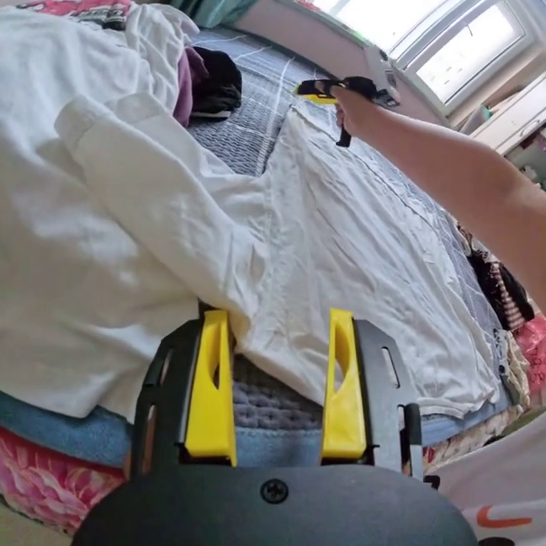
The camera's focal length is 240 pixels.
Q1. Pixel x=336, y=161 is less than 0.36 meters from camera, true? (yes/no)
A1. No

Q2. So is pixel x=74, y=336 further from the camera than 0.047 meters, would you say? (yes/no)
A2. Yes

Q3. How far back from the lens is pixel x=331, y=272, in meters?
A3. 0.295

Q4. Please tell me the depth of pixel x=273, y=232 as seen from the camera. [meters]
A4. 0.278

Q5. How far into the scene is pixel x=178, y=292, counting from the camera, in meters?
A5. 0.158

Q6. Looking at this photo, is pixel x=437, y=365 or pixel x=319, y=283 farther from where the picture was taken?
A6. pixel x=437, y=365

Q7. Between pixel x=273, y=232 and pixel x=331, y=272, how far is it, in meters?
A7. 0.089

